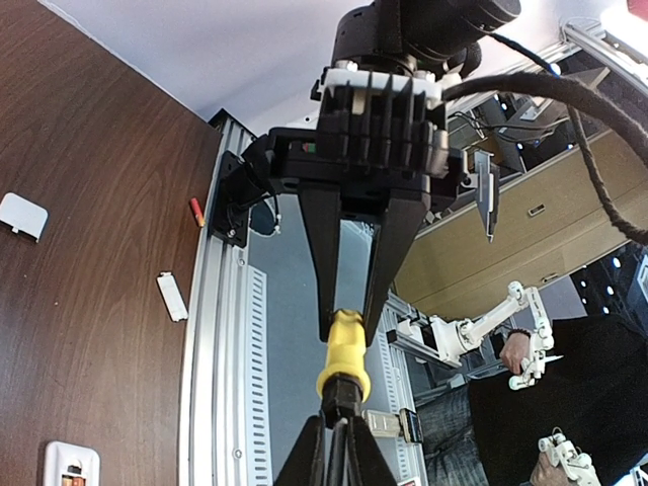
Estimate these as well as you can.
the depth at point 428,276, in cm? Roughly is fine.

285 centimeters

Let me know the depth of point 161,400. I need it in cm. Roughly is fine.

30 centimeters

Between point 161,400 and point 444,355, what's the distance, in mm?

846 millimeters

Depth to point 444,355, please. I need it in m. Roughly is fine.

0.96 meters

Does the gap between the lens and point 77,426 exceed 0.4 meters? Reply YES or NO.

NO

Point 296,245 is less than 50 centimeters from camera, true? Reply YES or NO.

NO

